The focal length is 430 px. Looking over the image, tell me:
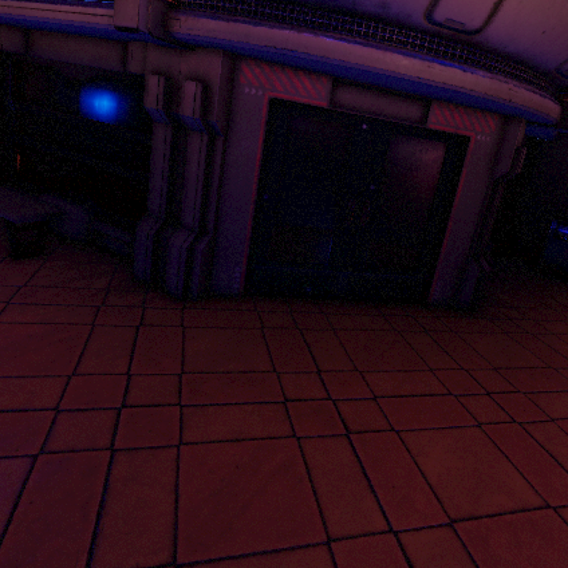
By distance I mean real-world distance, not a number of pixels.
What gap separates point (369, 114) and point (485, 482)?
4.13 m

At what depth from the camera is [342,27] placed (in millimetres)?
3825

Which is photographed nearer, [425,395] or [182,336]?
[425,395]

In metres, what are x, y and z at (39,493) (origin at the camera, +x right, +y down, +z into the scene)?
(-1.44, 1.23, 2.88)

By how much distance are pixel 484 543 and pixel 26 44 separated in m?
8.52

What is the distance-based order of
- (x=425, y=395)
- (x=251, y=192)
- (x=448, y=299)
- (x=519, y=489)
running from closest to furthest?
(x=519, y=489) → (x=425, y=395) → (x=251, y=192) → (x=448, y=299)

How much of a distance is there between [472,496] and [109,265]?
5159 mm

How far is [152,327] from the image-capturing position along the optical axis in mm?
4835

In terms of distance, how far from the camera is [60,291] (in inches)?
209

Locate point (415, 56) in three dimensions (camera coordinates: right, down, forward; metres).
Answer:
(1.27, -2.20, 3.83)

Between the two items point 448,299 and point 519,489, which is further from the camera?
point 448,299

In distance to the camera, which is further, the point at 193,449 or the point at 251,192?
the point at 251,192

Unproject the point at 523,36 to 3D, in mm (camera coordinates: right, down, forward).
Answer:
(2379, -2462, 3823)

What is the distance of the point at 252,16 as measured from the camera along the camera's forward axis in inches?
155

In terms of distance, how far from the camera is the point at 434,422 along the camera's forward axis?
3935 millimetres

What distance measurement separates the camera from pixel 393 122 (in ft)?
17.4

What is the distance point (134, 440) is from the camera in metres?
3.35

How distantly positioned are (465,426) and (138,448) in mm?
2768

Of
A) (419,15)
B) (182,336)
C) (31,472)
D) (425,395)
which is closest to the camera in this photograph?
(31,472)

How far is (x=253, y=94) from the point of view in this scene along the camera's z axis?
482 centimetres

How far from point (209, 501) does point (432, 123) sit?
487 centimetres

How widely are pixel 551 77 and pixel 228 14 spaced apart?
3.84 metres

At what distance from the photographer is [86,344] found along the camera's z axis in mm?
4379
